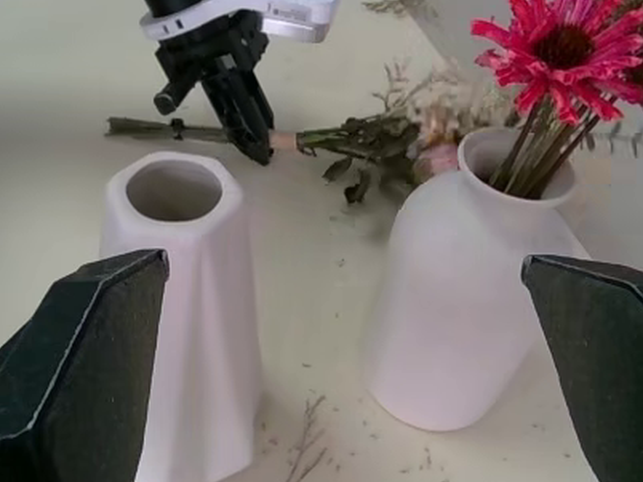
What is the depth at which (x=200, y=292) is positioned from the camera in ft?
0.657

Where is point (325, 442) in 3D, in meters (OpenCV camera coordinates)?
(0.002, 0.095, 0.304)

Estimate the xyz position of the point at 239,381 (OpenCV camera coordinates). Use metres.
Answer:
(-0.031, 0.054, 0.242)

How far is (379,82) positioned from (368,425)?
318mm

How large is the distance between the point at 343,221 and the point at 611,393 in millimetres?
332

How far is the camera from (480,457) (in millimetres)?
314

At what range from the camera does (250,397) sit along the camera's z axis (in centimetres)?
25.9

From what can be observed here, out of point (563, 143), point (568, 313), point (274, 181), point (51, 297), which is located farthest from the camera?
point (274, 181)

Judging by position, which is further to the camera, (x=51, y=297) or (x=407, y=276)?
(x=407, y=276)

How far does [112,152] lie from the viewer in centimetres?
42.2

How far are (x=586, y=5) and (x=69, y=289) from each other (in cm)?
20.6

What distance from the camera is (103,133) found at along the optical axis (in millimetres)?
434

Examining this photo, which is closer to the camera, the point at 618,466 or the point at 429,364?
the point at 618,466

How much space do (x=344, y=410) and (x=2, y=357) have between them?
26.7cm

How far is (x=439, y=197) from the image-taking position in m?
0.256

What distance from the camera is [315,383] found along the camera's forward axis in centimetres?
32.6

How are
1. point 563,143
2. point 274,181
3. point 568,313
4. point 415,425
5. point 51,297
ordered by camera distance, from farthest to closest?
point 274,181 > point 415,425 > point 563,143 > point 568,313 > point 51,297

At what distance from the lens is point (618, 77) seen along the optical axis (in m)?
0.211

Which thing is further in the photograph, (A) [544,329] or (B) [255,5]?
(B) [255,5]

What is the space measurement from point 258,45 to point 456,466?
262 millimetres

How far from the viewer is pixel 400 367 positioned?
0.294 meters

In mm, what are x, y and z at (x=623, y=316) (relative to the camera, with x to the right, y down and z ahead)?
(37, 9, 79)

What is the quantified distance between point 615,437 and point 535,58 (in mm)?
159
